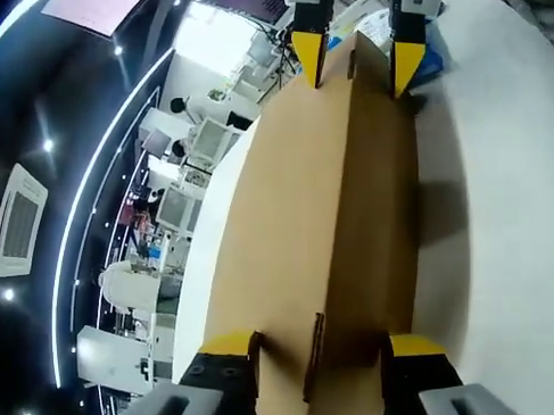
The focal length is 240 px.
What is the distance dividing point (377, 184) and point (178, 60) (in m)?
6.05

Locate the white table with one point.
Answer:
(530, 237)

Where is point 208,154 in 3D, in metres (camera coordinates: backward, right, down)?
(-2.605, -0.782, -0.606)

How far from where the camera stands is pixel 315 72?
0.15 m

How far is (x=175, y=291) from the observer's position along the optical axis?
8.203ft

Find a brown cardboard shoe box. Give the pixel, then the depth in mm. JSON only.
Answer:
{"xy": [314, 214], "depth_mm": 117}

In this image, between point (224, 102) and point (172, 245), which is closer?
point (172, 245)

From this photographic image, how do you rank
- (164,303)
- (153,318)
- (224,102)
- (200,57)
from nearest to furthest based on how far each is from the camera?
(164,303), (153,318), (224,102), (200,57)

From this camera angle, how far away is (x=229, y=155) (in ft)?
3.05

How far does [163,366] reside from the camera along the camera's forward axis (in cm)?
321.3

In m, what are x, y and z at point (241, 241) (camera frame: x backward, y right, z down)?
(-0.172, -0.026, 0.024)

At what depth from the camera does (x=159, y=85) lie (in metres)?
5.04

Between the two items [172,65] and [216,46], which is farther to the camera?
[172,65]

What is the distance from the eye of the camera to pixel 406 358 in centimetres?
6.7

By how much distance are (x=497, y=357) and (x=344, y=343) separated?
9.6 centimetres

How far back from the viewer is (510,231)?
0.09m

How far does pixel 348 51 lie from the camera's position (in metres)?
0.15

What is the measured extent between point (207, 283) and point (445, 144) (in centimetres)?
59.6

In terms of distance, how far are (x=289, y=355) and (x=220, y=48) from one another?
5350mm
